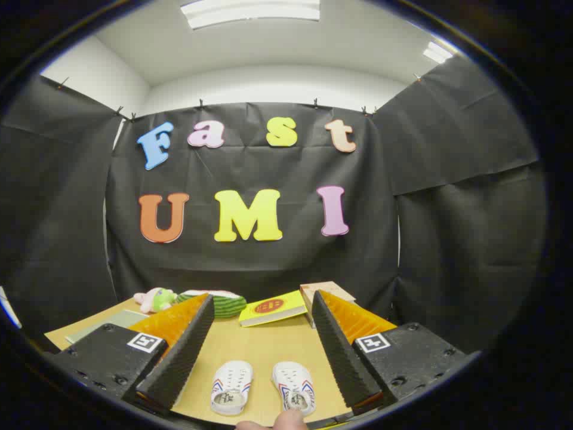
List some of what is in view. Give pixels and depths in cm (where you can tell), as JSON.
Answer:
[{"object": "greenish sheet", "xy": [125, 318]}, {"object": "light brown box", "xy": [330, 288]}, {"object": "green striped plush", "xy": [225, 302], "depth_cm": 64.7}, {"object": "yellow book", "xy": [273, 308], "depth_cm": 66.1}, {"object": "wooden table", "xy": [259, 346], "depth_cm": 47.7}]

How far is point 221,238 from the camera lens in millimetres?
901

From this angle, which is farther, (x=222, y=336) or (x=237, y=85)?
(x=237, y=85)

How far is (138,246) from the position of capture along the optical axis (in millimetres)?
800

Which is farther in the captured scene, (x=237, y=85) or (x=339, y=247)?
(x=237, y=85)

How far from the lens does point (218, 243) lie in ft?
2.933

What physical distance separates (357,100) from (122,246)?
196.9cm

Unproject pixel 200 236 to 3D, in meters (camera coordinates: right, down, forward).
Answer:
(-0.426, 0.125, 0.884)

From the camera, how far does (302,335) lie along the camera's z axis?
1.851 feet

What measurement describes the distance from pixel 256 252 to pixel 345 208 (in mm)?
521

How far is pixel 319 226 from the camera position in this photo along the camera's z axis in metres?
0.952

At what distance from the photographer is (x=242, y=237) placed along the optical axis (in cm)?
91.6

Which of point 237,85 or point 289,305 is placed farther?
point 237,85

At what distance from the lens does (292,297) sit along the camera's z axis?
28.37 inches

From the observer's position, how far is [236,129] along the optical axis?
98.3cm

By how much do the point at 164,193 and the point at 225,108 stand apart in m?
0.710

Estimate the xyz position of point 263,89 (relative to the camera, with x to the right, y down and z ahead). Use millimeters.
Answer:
(-133, -1062, 1113)

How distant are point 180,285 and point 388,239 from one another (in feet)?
3.799
